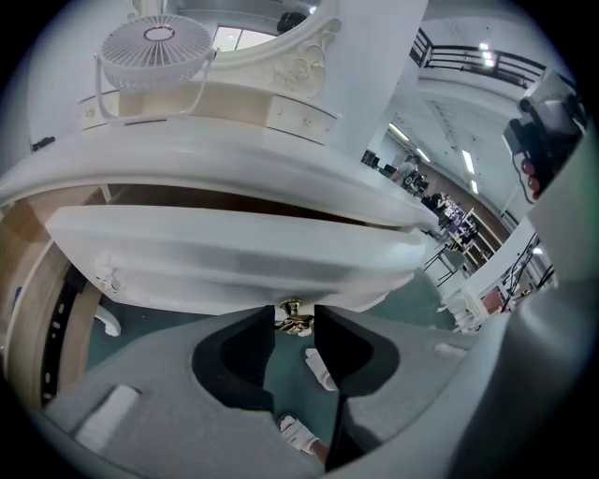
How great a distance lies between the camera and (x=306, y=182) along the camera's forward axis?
0.282 feet

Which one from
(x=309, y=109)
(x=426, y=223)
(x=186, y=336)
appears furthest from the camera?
(x=309, y=109)

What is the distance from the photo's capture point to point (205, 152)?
0.068 m

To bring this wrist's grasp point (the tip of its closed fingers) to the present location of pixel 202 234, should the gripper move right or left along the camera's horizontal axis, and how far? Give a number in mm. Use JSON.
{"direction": "left", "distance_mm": 65}

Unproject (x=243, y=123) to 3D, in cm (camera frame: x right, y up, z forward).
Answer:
(-12.9, 27.4, 27.0)

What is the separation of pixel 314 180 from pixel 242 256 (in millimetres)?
66

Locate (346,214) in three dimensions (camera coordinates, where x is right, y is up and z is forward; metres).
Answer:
(0.040, 0.019, 0.112)

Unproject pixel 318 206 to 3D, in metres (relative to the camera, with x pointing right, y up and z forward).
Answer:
(0.015, 0.023, 0.101)

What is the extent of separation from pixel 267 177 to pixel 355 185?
0.063m

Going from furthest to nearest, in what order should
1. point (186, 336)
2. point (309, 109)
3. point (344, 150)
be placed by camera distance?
point (344, 150) > point (309, 109) > point (186, 336)

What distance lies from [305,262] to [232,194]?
7.6 centimetres

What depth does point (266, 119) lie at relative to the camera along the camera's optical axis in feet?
0.882

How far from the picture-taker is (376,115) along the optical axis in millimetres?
434

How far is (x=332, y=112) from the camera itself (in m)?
0.275

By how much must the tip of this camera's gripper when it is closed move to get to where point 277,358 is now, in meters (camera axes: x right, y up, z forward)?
(-0.106, -0.531, 0.445)

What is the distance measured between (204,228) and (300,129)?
337mm

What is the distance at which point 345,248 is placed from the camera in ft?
0.313

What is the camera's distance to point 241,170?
0.247 feet

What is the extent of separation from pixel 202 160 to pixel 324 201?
0.082 m

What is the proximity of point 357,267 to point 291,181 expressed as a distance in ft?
0.243

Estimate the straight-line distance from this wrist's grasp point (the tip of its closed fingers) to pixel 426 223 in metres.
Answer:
0.221

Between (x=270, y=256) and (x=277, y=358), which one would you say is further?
(x=277, y=358)

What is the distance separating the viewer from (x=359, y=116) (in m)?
0.421

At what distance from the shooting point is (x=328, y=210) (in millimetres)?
107

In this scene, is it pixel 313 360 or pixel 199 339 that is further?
pixel 313 360

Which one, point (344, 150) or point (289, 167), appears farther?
point (344, 150)

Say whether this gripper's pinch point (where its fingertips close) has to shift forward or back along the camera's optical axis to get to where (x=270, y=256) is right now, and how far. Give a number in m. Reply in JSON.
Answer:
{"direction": "back", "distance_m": 0.026}
